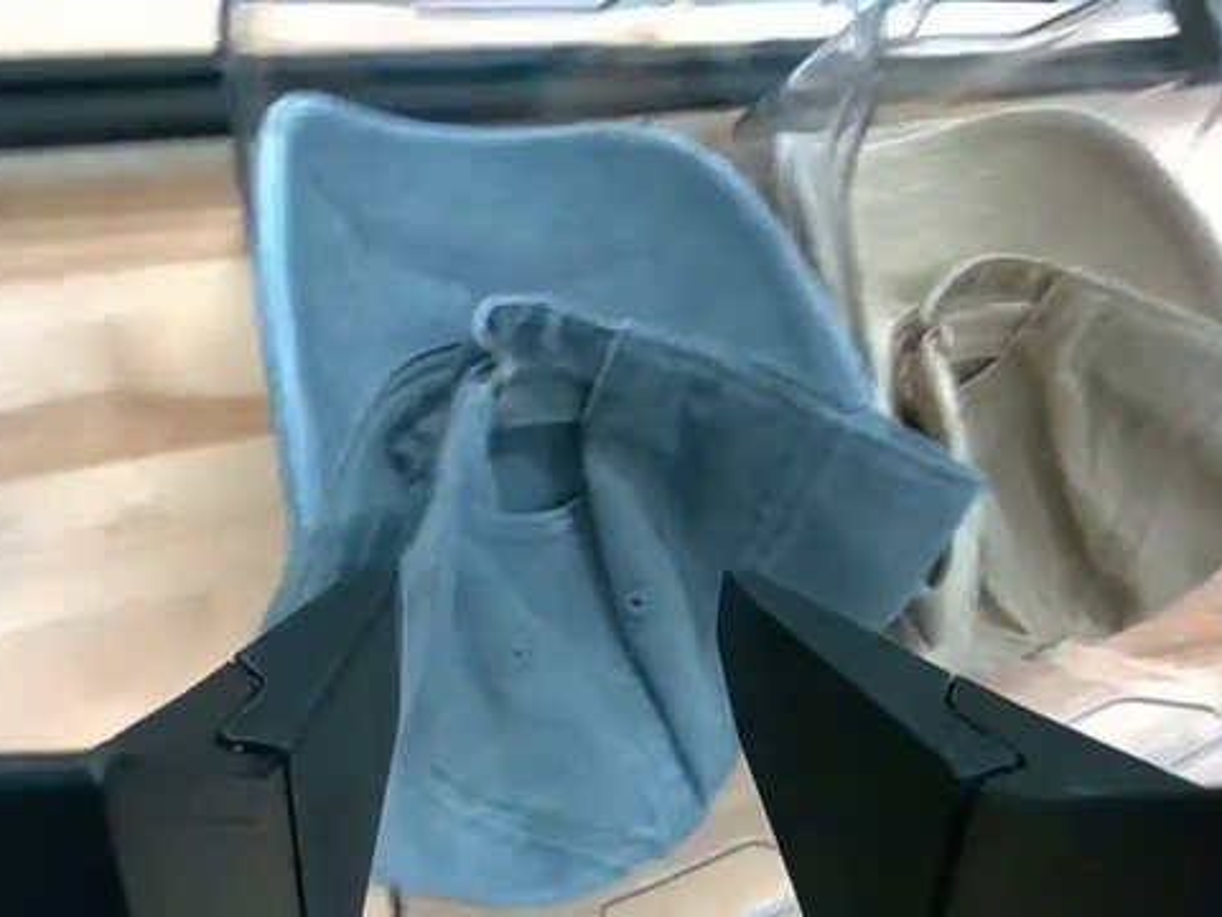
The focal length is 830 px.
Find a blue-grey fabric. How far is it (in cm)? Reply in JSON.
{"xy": [581, 424], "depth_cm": 25.1}
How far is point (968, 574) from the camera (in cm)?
26.0
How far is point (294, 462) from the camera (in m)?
0.177
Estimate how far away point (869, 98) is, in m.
0.341
